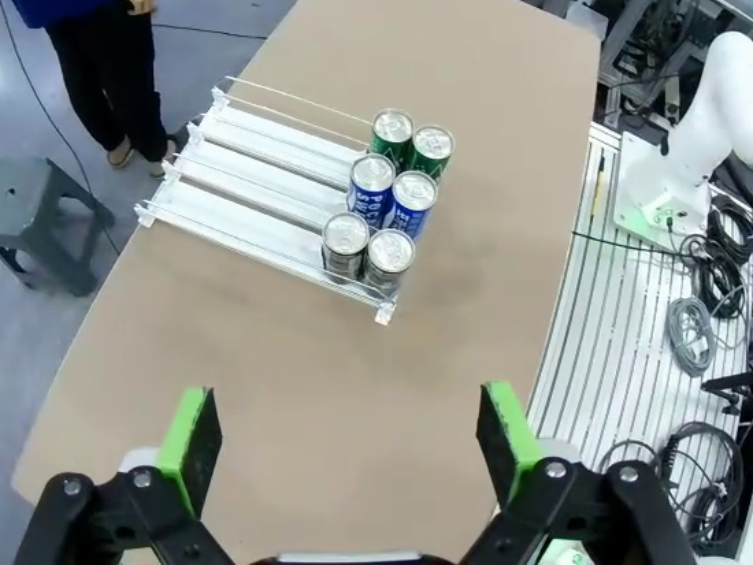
Would you mind estimating how wide the dark can at pixel [345, 230] is (millimetres)? 47
How far does the green can at pixel [431, 151] lie from the point of view of this shot (millimetres)? 582
Need depth of the blue can at pixel [373, 174] from the camera. (Unit: millimetres) 561
